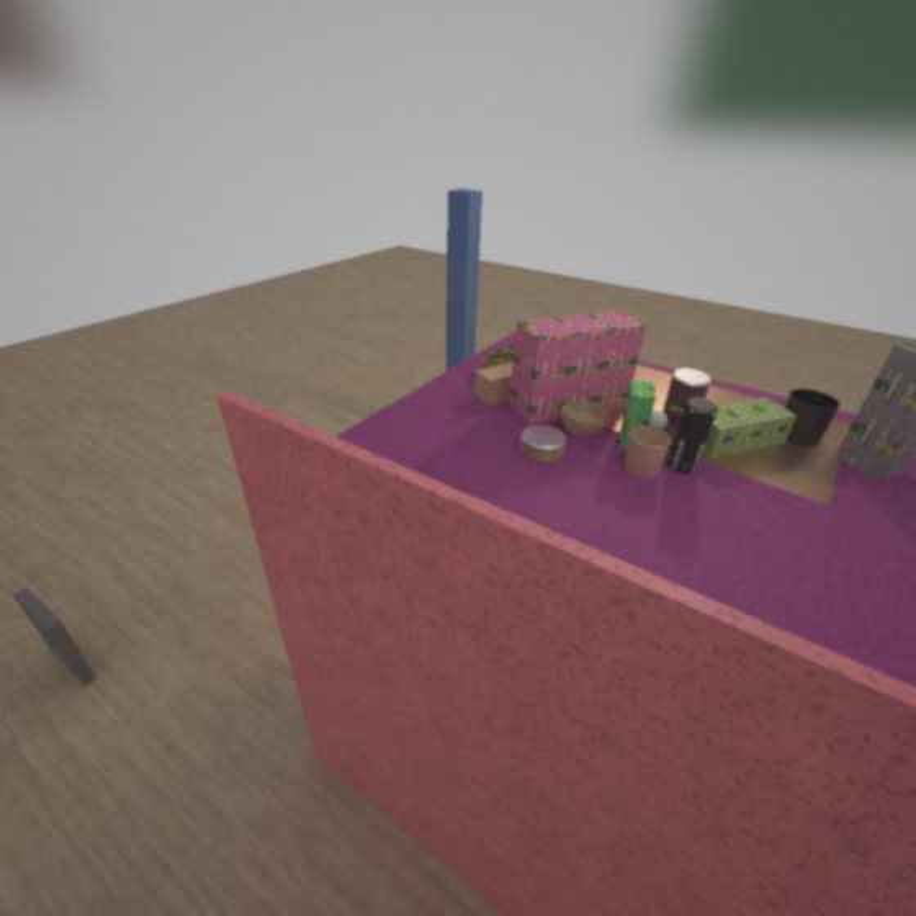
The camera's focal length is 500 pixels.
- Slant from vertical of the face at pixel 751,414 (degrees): 89 deg
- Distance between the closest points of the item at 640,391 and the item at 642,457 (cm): 2.9 cm
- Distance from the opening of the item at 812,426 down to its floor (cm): 7.9 cm
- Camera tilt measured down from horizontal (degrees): 34 deg
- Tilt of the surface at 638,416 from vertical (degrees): 0 deg
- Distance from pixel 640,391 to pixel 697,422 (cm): 12.3 cm
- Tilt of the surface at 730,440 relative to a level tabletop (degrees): 90 deg
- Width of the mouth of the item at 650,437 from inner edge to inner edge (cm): 6.5 cm
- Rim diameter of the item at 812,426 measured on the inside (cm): 8.3 cm
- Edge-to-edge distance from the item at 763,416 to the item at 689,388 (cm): 1.7 cm
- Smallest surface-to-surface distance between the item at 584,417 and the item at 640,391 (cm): 3.3 cm
